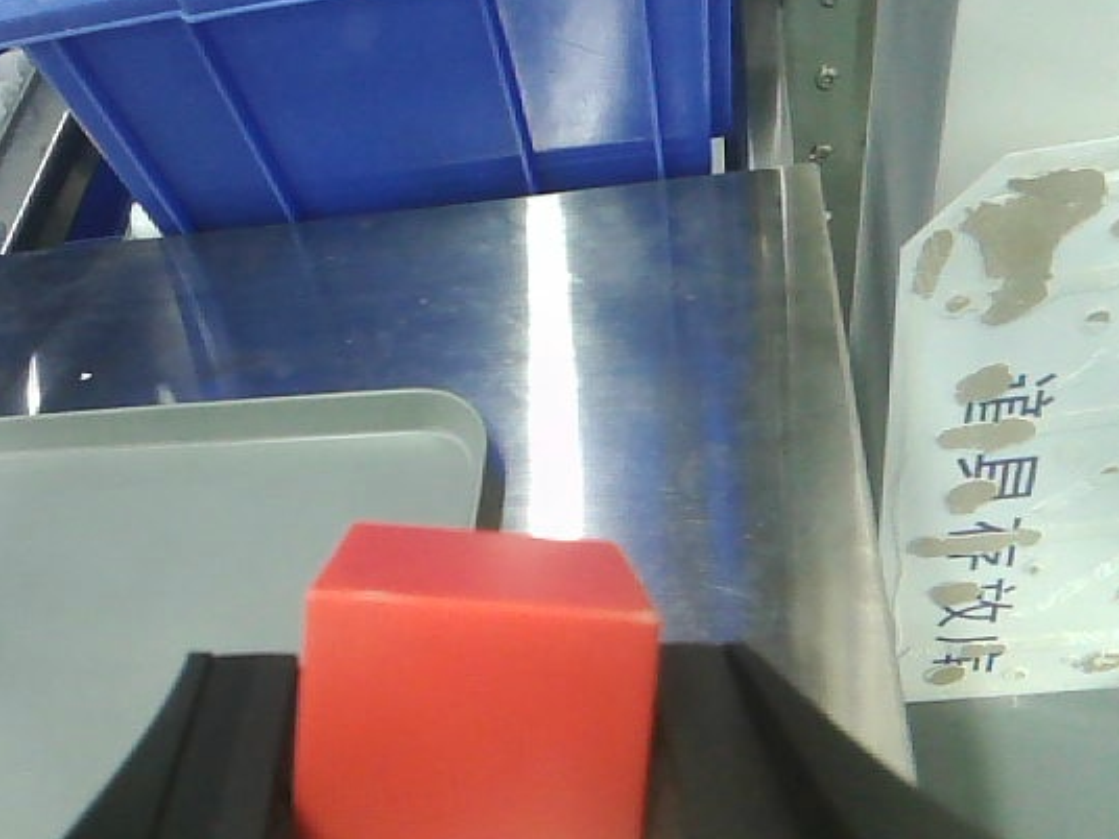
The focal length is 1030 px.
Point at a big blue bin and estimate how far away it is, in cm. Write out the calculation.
Position in the image: (245, 97)
Edge pixels: (69, 102), (727, 102)
Size in pixels = 727 − 69 = 658 px
Actual size ≈ 32.4 cm
Distance from the camera = focal length × actual size / size in pixels = 1030 × 32.4 / 658 = 50.7 cm
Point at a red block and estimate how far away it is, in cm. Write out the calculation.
Position in the image: (477, 683)
Edge pixels: (299, 720), (648, 750)
Size in pixels = √((648 − 299)² + (750 − 720)²) = 350 px
Actual size ≈ 3.3 cm
Distance from the camera = focal length × actual size / size in pixels = 1030 × 3.3 / 350 = 9.7 cm
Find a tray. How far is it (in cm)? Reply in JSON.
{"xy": [59, 556], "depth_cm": 41.7}
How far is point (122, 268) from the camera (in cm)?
56.8
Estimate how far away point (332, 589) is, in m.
0.097
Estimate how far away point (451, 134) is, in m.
0.514
